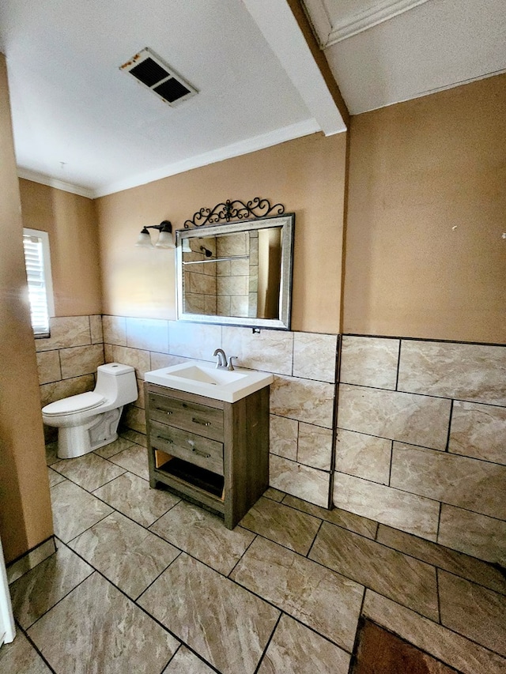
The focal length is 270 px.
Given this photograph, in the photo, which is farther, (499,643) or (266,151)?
(266,151)

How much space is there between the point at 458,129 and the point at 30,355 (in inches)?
91.0

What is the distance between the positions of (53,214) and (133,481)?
240 cm

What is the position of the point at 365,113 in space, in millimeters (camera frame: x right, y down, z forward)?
(607, -1206, 1482)

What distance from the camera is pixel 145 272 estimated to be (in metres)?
2.49

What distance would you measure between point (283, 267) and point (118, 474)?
198cm

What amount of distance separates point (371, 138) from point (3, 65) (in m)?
1.75

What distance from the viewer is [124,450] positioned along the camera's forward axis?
8.05 feet

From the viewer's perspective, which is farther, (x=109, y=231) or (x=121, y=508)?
(x=109, y=231)

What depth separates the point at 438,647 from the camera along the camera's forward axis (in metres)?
1.08

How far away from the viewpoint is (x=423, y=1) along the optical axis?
942mm

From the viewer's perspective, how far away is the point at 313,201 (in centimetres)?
162

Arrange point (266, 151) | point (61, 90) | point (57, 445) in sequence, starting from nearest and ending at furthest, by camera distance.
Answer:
point (61, 90)
point (266, 151)
point (57, 445)

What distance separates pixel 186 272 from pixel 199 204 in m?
0.52

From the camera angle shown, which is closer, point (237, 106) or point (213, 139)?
point (237, 106)

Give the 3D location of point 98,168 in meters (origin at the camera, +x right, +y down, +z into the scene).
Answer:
(-1.27, -1.38, 2.25)

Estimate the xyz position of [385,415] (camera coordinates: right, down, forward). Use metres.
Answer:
(0.76, 0.45, 1.58)

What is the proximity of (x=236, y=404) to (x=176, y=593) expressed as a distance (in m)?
0.88

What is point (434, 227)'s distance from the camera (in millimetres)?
1383

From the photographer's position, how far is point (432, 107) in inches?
52.5

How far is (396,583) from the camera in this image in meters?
1.32

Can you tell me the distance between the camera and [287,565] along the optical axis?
55.3 inches

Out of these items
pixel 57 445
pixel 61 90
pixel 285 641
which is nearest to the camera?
pixel 285 641
